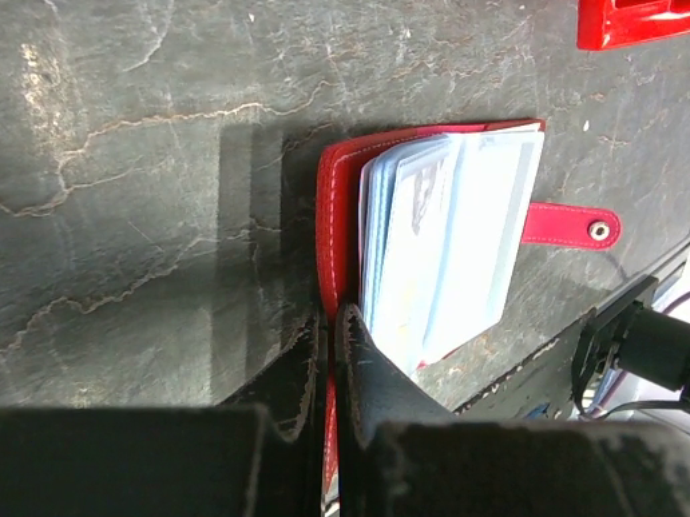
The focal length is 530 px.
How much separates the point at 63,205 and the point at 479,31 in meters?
0.15

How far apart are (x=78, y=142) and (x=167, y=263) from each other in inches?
1.37

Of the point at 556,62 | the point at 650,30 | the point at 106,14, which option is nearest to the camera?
the point at 106,14

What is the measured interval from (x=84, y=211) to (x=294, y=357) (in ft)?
0.17

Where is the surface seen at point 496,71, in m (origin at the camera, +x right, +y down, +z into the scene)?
(0.059, -0.072, 0.201)

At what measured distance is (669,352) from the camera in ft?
1.47

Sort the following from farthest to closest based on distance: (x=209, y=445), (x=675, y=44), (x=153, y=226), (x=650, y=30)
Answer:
(x=675, y=44) → (x=650, y=30) → (x=153, y=226) → (x=209, y=445)

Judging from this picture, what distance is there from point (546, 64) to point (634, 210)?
251 mm

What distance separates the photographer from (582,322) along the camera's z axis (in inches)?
16.52

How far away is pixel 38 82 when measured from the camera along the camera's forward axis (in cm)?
9.1

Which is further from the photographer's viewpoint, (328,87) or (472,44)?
(472,44)

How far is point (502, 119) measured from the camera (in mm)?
217

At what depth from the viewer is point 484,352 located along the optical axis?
0.951 ft

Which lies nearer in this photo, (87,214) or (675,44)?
(87,214)

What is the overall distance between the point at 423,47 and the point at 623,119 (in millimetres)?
229

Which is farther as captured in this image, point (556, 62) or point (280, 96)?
point (556, 62)

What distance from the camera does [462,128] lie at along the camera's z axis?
19.0cm

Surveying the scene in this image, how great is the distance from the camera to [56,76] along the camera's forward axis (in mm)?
93

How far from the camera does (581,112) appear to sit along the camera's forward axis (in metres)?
0.28

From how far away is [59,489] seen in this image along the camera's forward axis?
30 millimetres

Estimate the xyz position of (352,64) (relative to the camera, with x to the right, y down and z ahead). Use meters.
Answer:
(0.002, -0.054, 0.145)

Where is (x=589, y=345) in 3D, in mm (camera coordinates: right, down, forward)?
(198, 71, 426)

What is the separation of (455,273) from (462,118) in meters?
0.06
